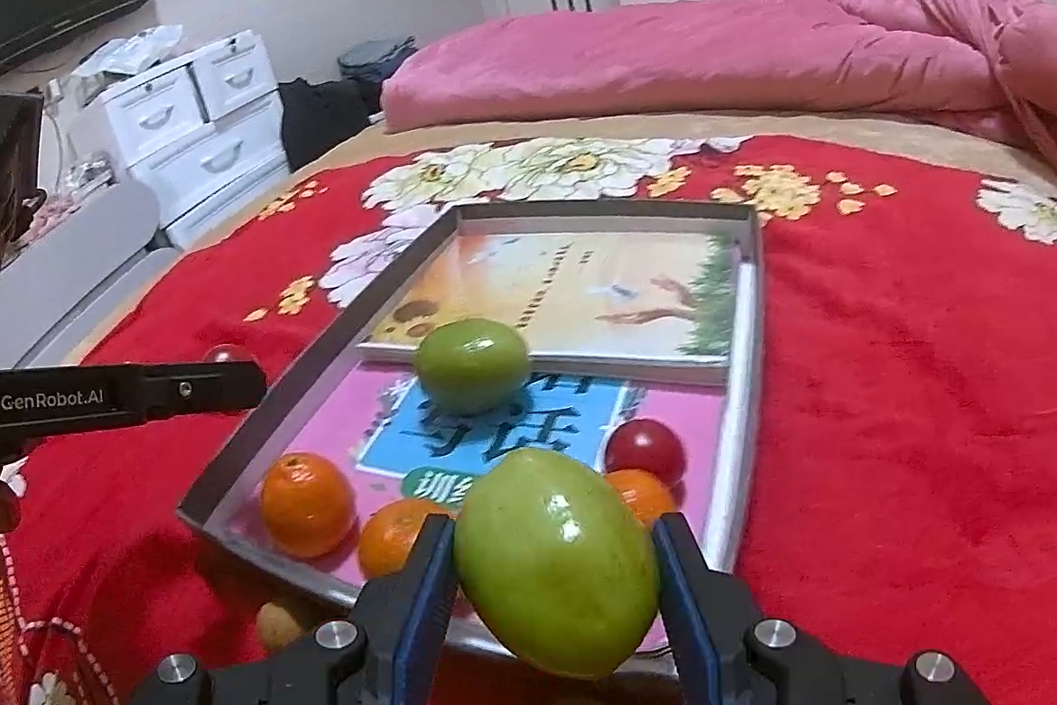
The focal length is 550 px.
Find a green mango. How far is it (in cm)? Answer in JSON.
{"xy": [554, 561], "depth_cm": 9.5}
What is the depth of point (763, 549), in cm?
18.2
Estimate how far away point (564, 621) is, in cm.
9.1
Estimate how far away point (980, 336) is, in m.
0.226
